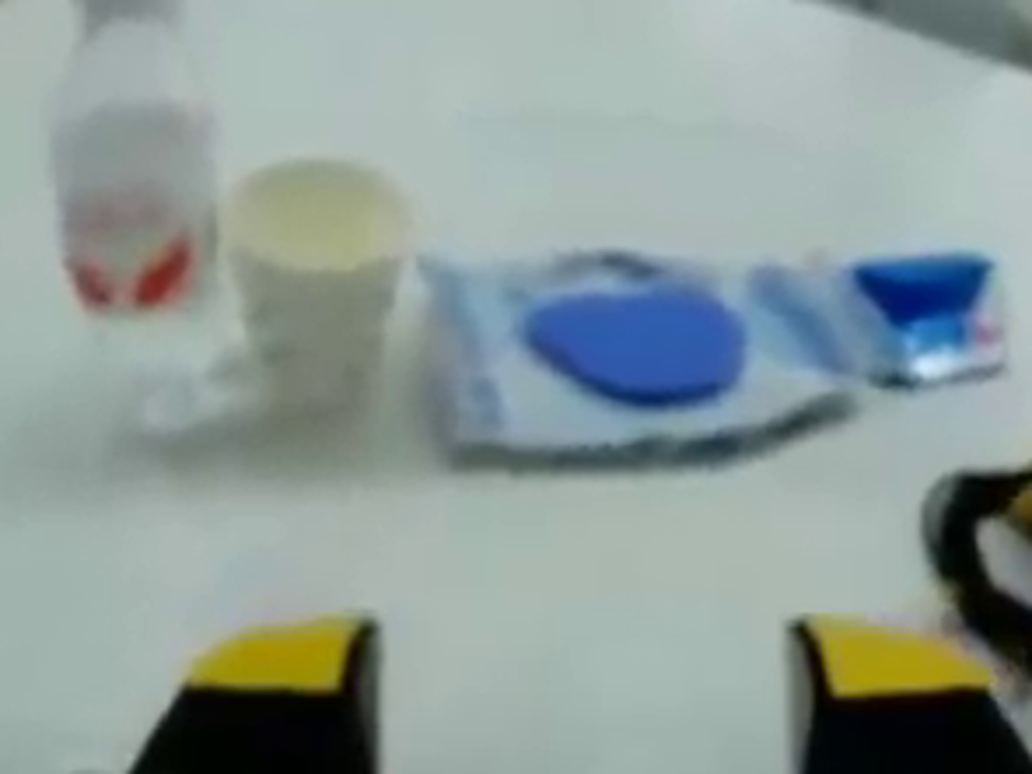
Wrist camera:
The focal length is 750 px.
How long is the paper cup in reality, in inches? Answer: Approximately 3.6 inches
